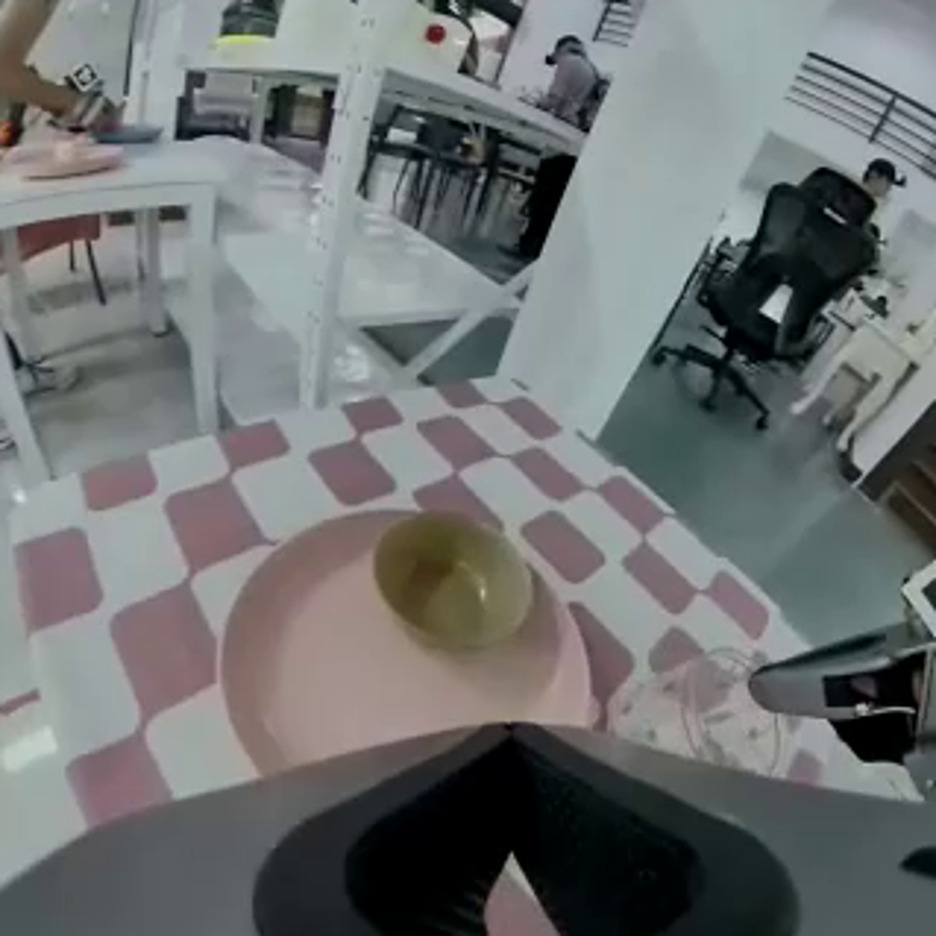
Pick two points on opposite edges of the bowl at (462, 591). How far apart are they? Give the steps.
Actual size: about 10.5 cm
Edges: (453, 514), (453, 649)
Apparent size = 649 - 514 = 135 px
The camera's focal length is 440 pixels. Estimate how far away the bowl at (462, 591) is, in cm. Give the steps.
Depth = focal length * actual size / apparent size = 440 * 10.5 / 135 = 34.2 cm
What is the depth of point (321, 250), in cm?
56.5
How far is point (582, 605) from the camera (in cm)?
40.1
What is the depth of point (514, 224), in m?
3.559
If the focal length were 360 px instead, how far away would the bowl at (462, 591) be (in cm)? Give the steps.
Depth = focal length * actual size / apparent size = 360 * 10.5 / 135 = 28.0 cm
